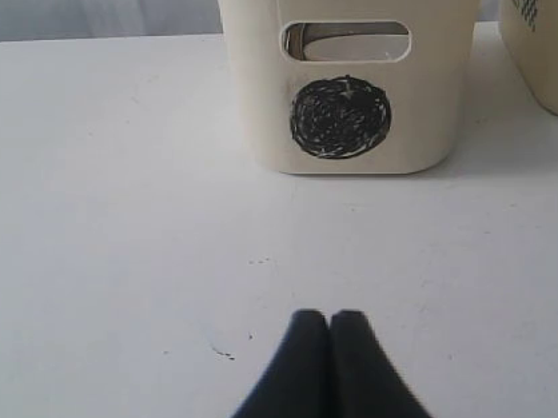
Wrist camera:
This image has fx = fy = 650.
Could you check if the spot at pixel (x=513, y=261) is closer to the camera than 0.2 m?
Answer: No.
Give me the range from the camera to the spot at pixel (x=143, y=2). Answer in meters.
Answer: It's roughly 0.761 m from the lens.
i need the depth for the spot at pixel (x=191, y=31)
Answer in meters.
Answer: It's roughly 0.777 m from the lens.
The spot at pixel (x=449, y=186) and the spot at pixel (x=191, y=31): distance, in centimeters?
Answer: They're about 44.0 cm apart.
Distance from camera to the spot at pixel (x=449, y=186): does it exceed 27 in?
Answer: No.
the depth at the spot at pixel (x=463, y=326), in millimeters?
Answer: Depth: 346 mm.
